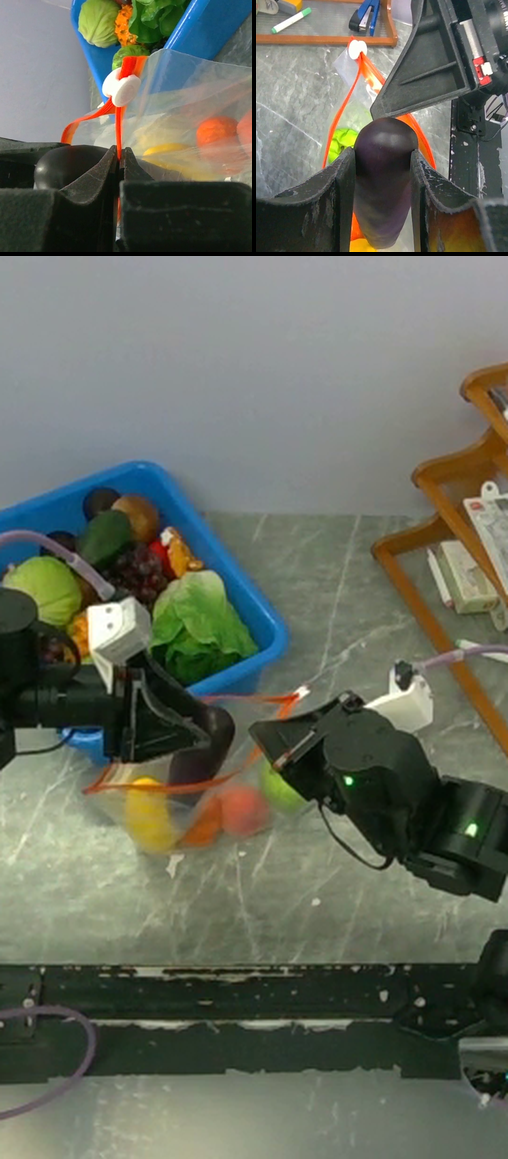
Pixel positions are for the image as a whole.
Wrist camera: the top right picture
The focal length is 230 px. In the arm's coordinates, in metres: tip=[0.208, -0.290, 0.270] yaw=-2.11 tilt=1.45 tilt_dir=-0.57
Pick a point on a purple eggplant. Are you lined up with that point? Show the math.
Purple eggplant: pixel (385, 210)
Going straight down, the gripper lands at: (385, 154)
Gap right in the picture ≈ 0.005 m
Gap up in the picture ≈ -0.031 m
Picture right, in the arm's axes = (cos(yaw), sin(yaw)) = (cos(-2.11), sin(-2.11)) = (-0.513, -0.858)
Picture up, in the arm's axes = (-sin(yaw), cos(yaw)) = (0.858, -0.513)
Move = gap right × picture right + gap up × picture up = 0.005 × (-0.513, -0.858) + (-0.031) × (0.858, -0.513) = (-0.029, 0.012) m
New position = tip + move = (0.208, -0.290) + (-0.029, 0.012) = (0.179, -0.278) m
Length of the move = √((-0.029)² + 0.012²) = 0.031 m
Lined up (within 0.02 m)? 0.031 ≥ 0.02, so no
